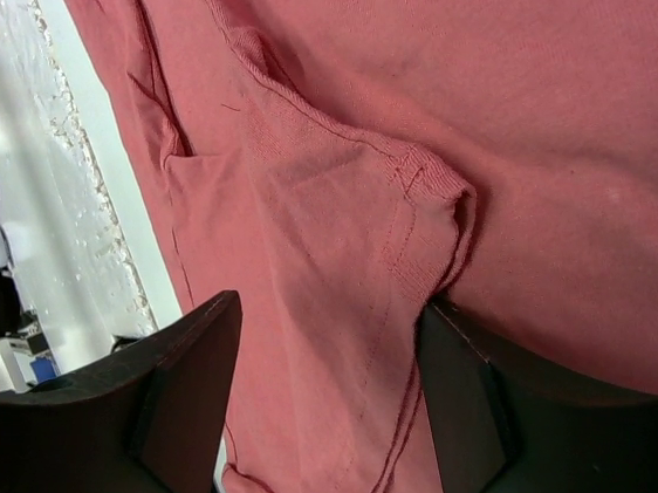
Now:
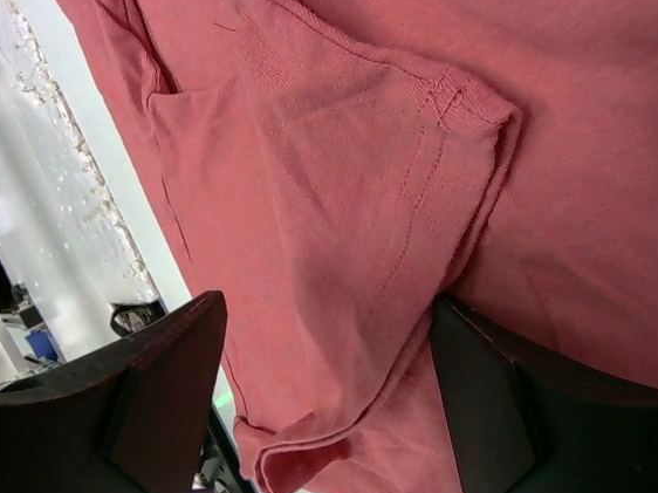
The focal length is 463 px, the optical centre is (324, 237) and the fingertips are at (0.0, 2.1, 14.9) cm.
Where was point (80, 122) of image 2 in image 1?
[101, 166]
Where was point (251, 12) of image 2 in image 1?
[252, 96]
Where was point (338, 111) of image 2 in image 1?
[325, 180]
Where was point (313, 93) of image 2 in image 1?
[301, 165]
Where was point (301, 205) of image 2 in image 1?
[295, 264]
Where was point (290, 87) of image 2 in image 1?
[283, 159]
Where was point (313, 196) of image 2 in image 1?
[306, 255]
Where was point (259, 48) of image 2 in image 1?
[258, 126]
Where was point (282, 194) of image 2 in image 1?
[278, 254]
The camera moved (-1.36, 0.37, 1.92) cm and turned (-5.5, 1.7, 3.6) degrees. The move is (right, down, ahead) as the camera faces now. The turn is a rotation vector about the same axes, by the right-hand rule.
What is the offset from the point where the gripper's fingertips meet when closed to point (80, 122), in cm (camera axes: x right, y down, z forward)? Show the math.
Same point in image 1: (101, 166)
Lens distortion: small, but the parallax is too slight for a reliable depth
Estimated depth ≈ 29.5 cm
Right of the camera ≈ -15.8 cm
Down from the camera ≈ -7.4 cm
From the fingertips = (right, down, depth) − fingertips = (-15.8, -7.4, 29.5) − (0.0, 2.1, 14.9) = (-15.8, -9.5, 14.6) cm
Between the fingers? no
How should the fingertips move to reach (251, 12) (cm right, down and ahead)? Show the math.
Same point in image 1: (252, 96)
Lens distortion: small
Corrected for the turn = (252, 96) rotated by (5.5, -1.7, -3.6) degrees = (225, 50)
Shift in y = 50 − 12 = 38 px
Pixels from centre = 50 − 237 = -187 px
Depth = (focal length × move down − pixels from centre × move ahead) / shift = (463 × 0.37 − (-187) × 1.92) / 38 = (171.31 − (-359.04)) / 38 = 530.35 / 38 = 14.0 cm
Right of the camera = (x − centre x) × depth / focal length = (251 − 324) × 14.0 / 463 = -2.2 cm
Down from the camera = (y − centre y) × depth / focal length = (12 − 237) × 14.0 / 463 = -6.8 cm
From the fingertips = (right, down, depth) − fingertips = (-2.2, -6.8, 14.0) − (0.0, 2.1, 14.9) = (-2.2, -8.9, -0.9) cm
Between the fingers? no
